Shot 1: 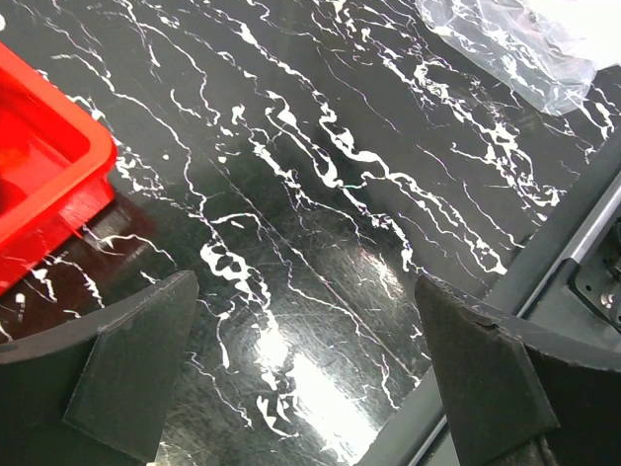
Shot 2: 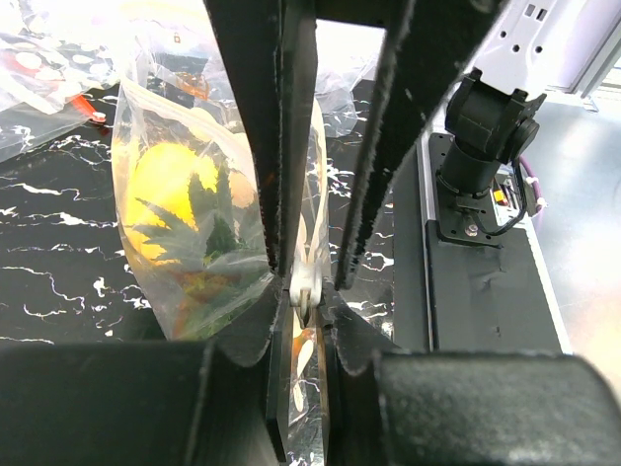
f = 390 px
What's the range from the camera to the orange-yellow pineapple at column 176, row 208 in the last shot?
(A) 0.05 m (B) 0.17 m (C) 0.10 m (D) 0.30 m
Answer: B
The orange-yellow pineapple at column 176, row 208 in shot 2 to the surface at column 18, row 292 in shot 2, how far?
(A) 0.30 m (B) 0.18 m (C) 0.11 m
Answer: A
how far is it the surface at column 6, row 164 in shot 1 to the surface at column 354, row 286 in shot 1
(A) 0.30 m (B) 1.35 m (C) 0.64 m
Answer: A
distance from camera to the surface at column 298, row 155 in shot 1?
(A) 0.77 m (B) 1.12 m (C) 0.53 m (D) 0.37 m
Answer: D
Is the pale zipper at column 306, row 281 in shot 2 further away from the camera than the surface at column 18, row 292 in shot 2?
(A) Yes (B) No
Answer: B
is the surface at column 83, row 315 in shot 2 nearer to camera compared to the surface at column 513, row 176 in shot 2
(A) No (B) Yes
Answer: B
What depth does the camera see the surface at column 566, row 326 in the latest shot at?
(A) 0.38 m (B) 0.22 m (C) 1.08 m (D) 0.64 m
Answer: A
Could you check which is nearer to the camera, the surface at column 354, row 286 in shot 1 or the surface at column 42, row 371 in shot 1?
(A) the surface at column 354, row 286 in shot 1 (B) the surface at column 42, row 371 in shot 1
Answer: B
